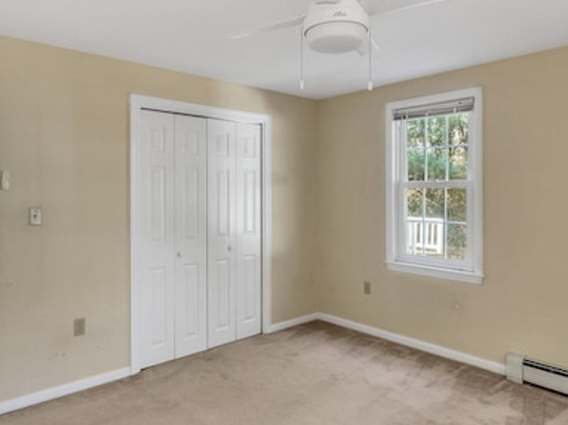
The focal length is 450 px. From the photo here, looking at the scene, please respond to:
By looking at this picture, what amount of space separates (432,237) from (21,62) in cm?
344

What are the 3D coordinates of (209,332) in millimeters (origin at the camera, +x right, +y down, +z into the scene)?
(-664, 1063, 4057)

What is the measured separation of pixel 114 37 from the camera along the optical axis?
2.85 metres

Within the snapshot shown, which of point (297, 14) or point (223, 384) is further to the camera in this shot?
point (223, 384)

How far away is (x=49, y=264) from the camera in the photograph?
3.02 meters

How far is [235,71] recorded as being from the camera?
12.1ft

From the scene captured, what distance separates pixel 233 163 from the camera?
164 inches

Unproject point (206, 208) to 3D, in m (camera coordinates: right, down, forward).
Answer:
(-0.69, -0.04, 3.99)

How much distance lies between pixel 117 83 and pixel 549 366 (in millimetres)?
3690

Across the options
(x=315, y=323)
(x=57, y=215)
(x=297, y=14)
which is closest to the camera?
(x=297, y=14)

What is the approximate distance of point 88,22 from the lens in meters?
2.59

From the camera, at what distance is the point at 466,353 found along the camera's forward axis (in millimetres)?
3740

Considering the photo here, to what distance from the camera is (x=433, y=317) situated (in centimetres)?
394

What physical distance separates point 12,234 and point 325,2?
2.40m

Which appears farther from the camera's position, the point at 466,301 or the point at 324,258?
the point at 324,258

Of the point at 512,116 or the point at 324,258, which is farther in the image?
the point at 324,258

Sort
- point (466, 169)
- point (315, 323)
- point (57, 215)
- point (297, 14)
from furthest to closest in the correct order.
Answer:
point (315, 323)
point (466, 169)
point (57, 215)
point (297, 14)

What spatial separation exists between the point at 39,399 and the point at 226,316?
1635mm

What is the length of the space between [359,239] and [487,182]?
137cm

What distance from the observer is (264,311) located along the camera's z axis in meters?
4.48

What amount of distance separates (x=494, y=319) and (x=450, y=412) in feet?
3.18

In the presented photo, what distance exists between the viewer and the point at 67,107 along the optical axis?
3.06 meters

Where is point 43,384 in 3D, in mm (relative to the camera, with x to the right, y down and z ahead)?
(-1606, 1143, 3026)
